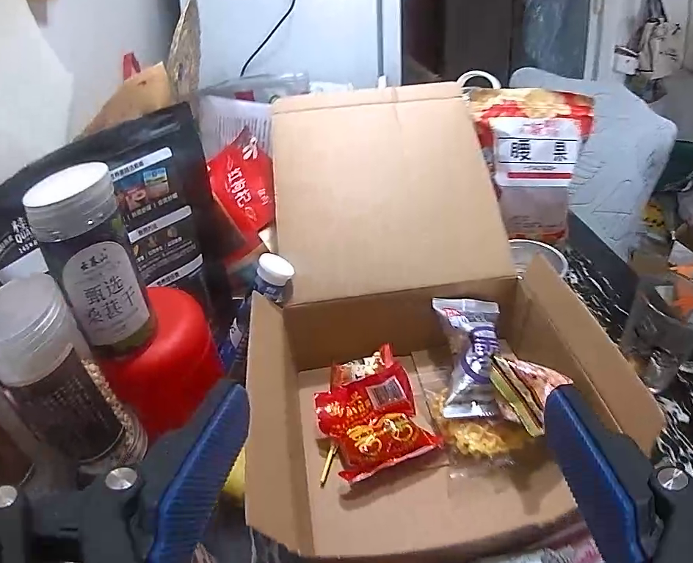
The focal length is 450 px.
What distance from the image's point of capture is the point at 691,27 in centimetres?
151.0

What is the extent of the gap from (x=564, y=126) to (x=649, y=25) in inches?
67.41

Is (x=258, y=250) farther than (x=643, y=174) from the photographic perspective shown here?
No

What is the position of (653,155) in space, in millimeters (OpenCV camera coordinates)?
(480, -196, 570)

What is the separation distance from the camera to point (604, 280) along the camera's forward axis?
0.552 metres

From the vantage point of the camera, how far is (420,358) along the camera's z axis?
0.460 metres

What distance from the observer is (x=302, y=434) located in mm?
397

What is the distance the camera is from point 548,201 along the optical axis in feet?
1.727

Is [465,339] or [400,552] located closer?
[400,552]

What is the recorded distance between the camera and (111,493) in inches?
2.83

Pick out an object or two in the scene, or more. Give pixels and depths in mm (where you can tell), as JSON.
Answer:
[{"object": "red canister", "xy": [167, 355], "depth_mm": 289}, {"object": "silver-purple packet", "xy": [472, 355], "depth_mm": 371}, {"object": "red snack packet", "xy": [376, 421], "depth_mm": 369}, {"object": "glass mug", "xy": [674, 333]}, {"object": "black pouch", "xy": [131, 201], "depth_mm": 341}, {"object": "yellow chips packet", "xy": [479, 436], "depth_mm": 347}]

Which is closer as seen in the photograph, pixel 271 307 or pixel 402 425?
pixel 402 425

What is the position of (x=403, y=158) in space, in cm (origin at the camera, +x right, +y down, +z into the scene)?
(6.0, -13.1, 46.8)

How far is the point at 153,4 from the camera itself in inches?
33.52

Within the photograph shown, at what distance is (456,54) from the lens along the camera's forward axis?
3396 mm

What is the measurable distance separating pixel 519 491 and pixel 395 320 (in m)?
0.201

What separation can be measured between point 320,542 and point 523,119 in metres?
0.510

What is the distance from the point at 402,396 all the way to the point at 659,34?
2.150 meters
